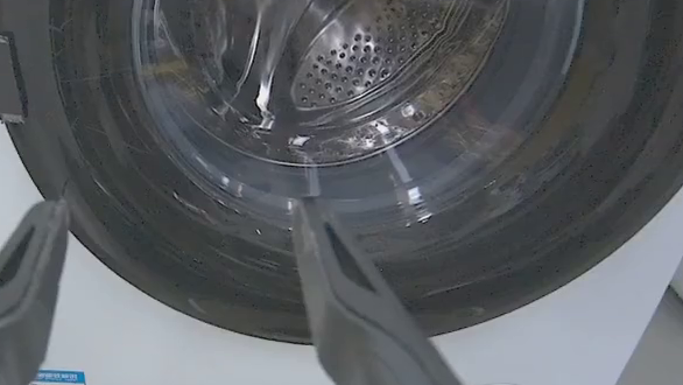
The range from the camera to the spot at pixel (x=28, y=46) is 13.4 inches.
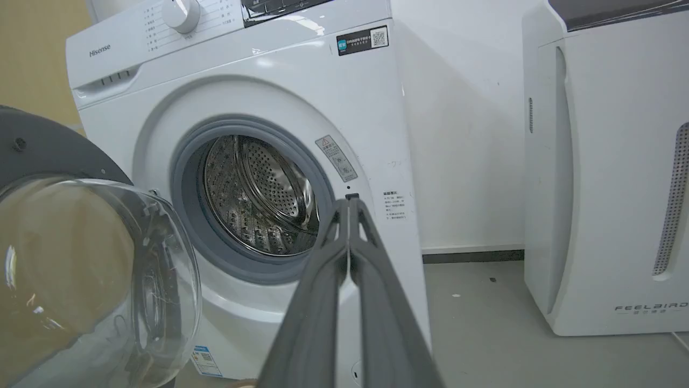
The range from the camera to the spot at pixel (x=498, y=345) is 25.7 inches.
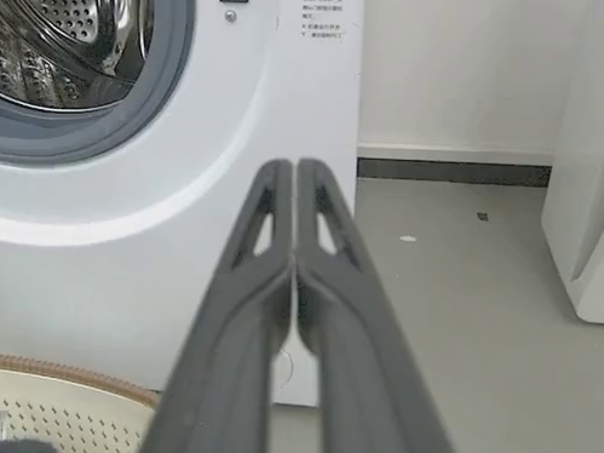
The range from the camera to the spot at pixel (x=363, y=161) is 42.1 inches.
